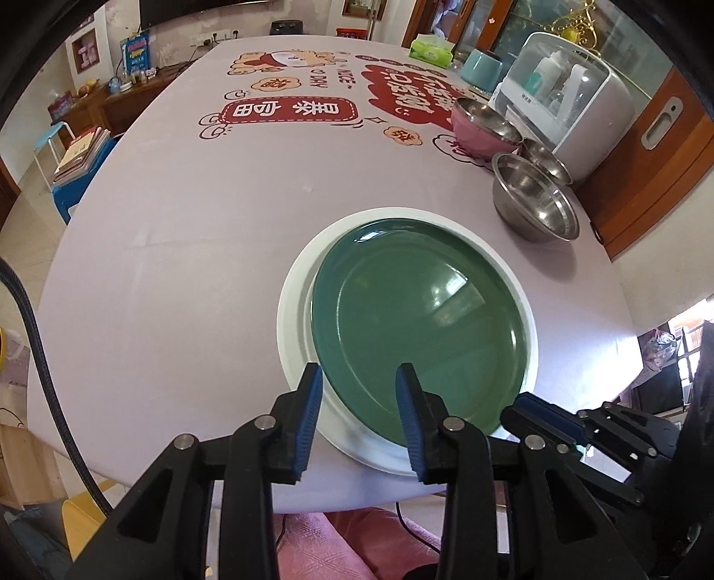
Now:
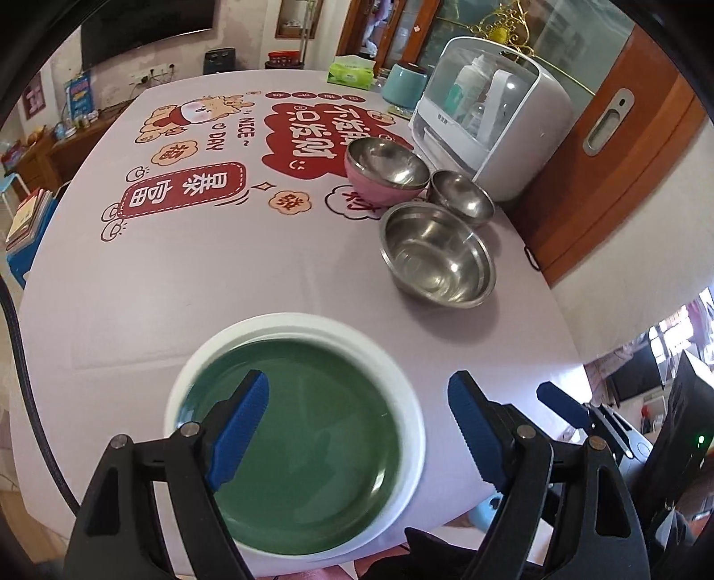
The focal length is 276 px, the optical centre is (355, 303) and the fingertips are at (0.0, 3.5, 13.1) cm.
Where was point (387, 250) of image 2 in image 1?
[503, 180]
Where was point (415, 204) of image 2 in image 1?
[514, 156]
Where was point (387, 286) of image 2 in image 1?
[494, 216]
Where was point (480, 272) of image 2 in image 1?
[565, 222]
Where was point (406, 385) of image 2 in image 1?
[523, 292]
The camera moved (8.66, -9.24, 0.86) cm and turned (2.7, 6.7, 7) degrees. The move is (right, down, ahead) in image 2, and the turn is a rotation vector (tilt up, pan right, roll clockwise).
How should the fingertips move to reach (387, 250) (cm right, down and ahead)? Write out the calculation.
In image 1: (503, 180)
Lens distortion: too large to triangulate
Estimated depth ≈ 27.3 cm
Right of the camera = (x - centre x) · depth / focal length = (387 - 355) · 27.3 / 276 = 3.2 cm
Down from the camera = (y - centre y) · depth / focal length = (250 - 303) · 27.3 / 276 = -5.2 cm
Offset = (right, down, depth) - fingertips = (3.2, -5.2, 27.3) - (0.0, 3.5, 13.1) = (3.2, -8.7, 14.2) cm
Between the fingers? no
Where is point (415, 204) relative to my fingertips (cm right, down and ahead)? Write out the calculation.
In image 1: (514, 156)
Lens distortion: too large to triangulate
Estimated depth ≈ 32.2 cm
Right of the camera ≈ 7.4 cm
Down from the camera ≈ -12.3 cm
Offset = (right, down, depth) - fingertips = (7.4, -12.3, 32.2) - (0.0, 3.5, 13.1) = (7.4, -15.8, 19.1) cm
Between the fingers? no
